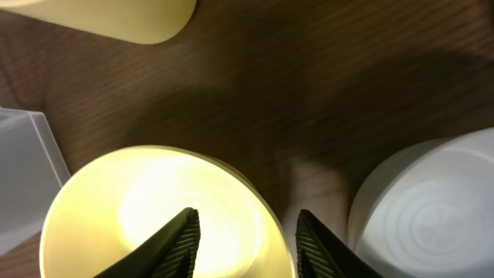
**Question:** Distance-wise, which is closer to the fingertips: the yellow bowl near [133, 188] or the container near [35, 174]?
(1) the container
(2) the yellow bowl
**Answer:** (2) the yellow bowl

